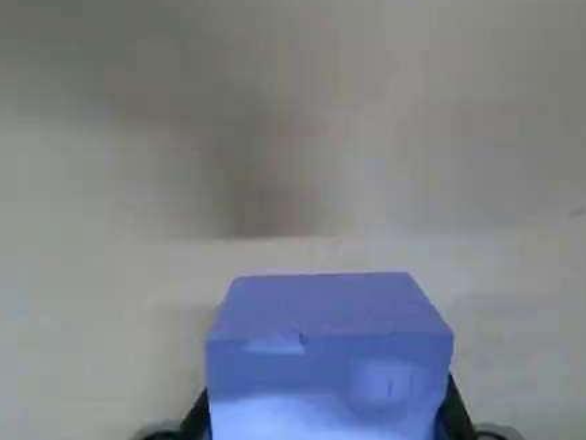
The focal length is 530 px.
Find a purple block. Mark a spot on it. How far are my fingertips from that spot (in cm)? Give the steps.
Where the fingertips would meet: pixel (337, 387), depth ≈ 15.6 cm
Purple block: pixel (329, 363), depth ≈ 12.2 cm
Forward = object depth - fingertip depth = 12.2 - 15.6 = -3.4 cm
Right of the fingertips ≈ 0.0 cm
Down from the fingertips ≈ -1.7 cm
Distance = √(forward² + right² + down²) = √((-3.4)² + 0.0² + (-1.7)²) = 3.8 cm
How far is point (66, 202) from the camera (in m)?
0.250
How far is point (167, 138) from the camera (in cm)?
25.3
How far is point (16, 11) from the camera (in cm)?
23.2
